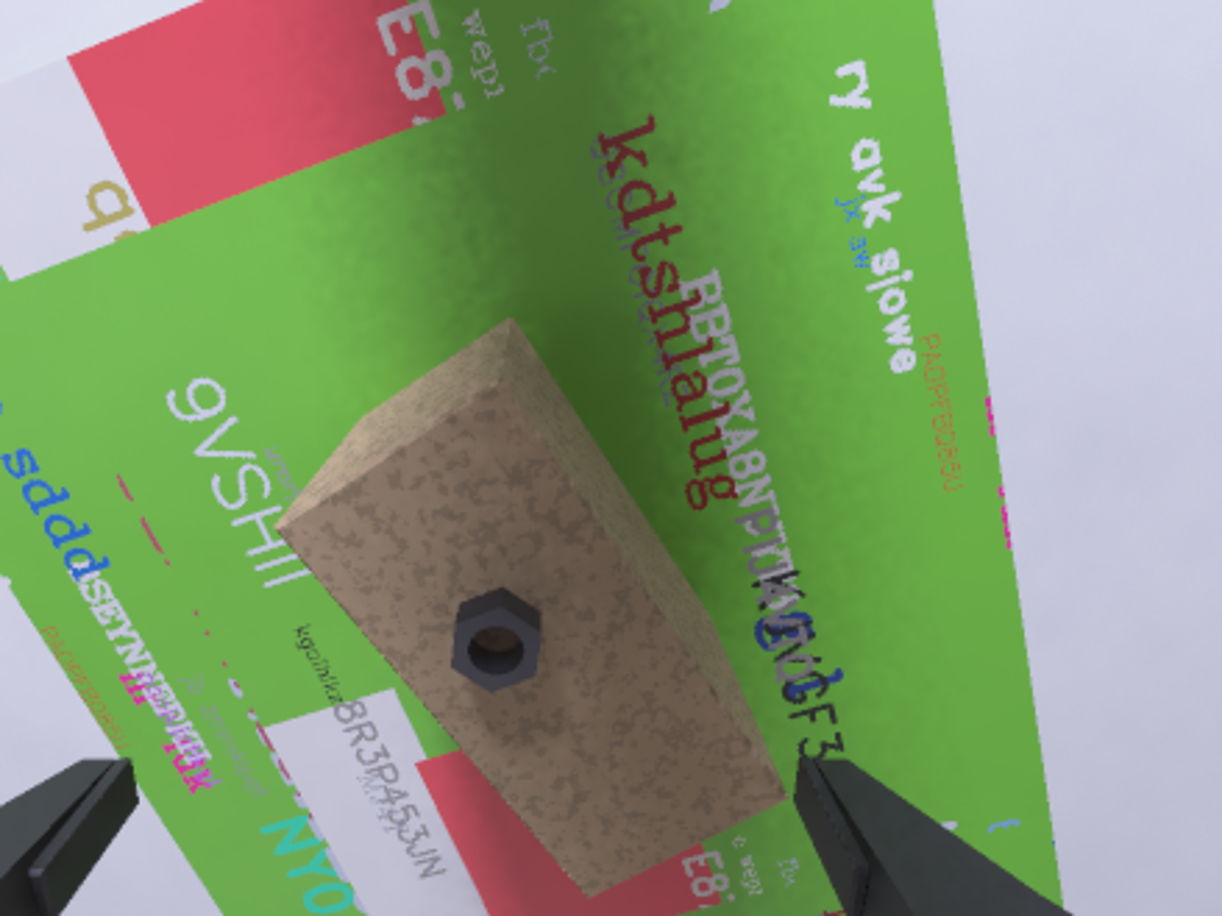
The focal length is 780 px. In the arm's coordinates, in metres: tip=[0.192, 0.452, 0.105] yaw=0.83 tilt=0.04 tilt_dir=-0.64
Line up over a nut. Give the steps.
Nut: at (488, 661)
Spot straight below the gripper: (482, 642)
Offset right in the image ~ 0.001 m
Offset up in the image ~ -0.001 m
Image right, in the arm's axes = (cos(yaw), sin(yaw)) = (cos(0.83), sin(0.83)) = (0.675, 0.738)
Image up, in the arm's axes = (-sin(yaw), cos(yaw)) = (-0.738, 0.675)
Move = offset right * image right + offset up * image up = 0.001 * (0.675, 0.738) + (-0.001) * (-0.738, 0.675) = (0.001, 0.000) m
New position = tip + move = (0.192, 0.452) + (0.001, 0.000) = (0.193, 0.452) m
Length of the move = sqrt(0.001**2 + 0.000**2) = 0.001 m
Already lined up (within 0.02 m)? 0.001 < 0.02, so yes
